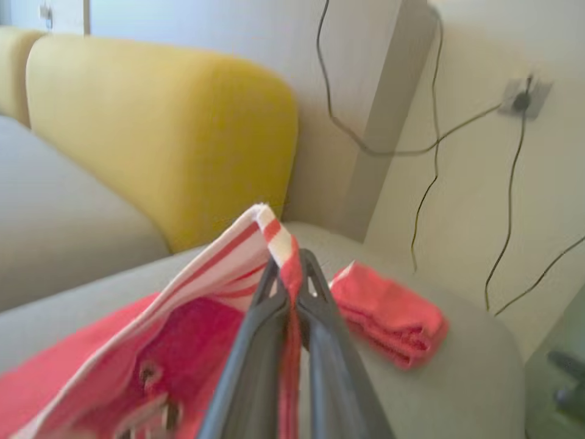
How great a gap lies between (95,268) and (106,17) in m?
1.295

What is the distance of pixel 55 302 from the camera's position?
32.0cm

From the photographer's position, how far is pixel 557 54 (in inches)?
24.92

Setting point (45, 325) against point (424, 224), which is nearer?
point (45, 325)

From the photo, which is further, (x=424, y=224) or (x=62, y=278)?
(x=424, y=224)

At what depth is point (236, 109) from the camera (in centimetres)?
59.3

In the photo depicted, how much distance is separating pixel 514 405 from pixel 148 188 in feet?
2.402

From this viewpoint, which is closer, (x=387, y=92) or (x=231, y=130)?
(x=231, y=130)

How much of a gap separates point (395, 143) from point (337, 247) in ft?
1.323

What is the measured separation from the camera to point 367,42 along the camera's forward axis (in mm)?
623

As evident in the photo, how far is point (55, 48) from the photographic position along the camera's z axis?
959 millimetres

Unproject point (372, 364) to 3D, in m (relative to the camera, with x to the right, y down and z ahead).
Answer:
(0.088, 0.160, 0.321)

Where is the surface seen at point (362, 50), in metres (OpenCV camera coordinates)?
(0.147, -0.352, 0.631)

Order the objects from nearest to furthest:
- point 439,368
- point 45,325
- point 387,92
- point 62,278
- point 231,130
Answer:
point 45,325 < point 439,368 < point 62,278 < point 231,130 < point 387,92

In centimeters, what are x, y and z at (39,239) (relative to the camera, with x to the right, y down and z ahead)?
(-39.6, 3.1, 45.2)

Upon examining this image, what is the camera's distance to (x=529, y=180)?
2.300 feet

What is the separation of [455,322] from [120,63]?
880 mm

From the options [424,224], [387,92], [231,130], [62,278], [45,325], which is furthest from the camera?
[424,224]

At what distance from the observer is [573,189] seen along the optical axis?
2.140 feet

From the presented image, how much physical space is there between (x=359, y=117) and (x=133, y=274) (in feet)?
1.776

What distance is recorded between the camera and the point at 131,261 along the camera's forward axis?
1.779ft

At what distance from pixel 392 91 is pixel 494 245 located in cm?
47.0

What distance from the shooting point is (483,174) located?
75.7 cm
